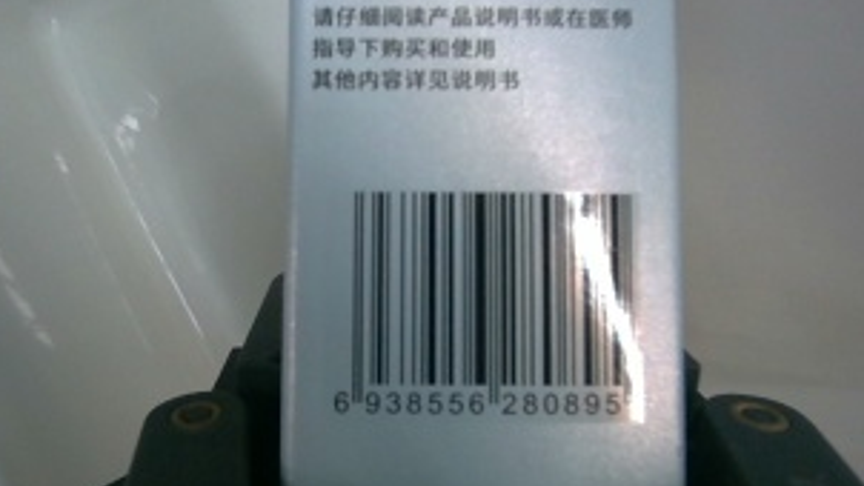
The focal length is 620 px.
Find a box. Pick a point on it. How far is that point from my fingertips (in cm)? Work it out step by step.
Where the fingertips would meet: at (431, 321), depth: about 11.2 cm
Box: at (482, 384), depth: about 6.9 cm
Forward = object depth - fingertip depth = 6.9 - 11.2 = -4.3 cm
Right of the fingertips: about 0.2 cm
Down from the fingertips: about 0.4 cm
Distance = sqrt(forward^2 + right^2 + down^2) = sqrt((-4.3)^2 + 0.2^2 + 0.4^2) = 4.3 cm
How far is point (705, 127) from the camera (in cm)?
23.0
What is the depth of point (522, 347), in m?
0.07
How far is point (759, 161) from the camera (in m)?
0.23
